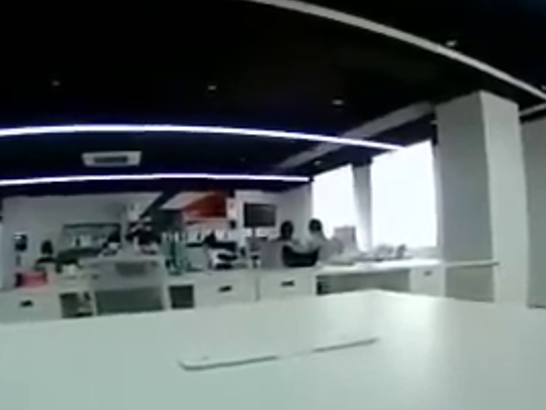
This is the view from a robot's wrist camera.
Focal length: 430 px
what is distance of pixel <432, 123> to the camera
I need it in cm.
554.7 cm
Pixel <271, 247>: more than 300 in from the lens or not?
No
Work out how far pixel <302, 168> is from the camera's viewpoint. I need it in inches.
259.8 in
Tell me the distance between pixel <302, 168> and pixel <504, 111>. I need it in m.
3.145 m
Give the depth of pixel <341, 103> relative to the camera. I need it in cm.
508.9 cm
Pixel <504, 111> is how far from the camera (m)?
4.405 m
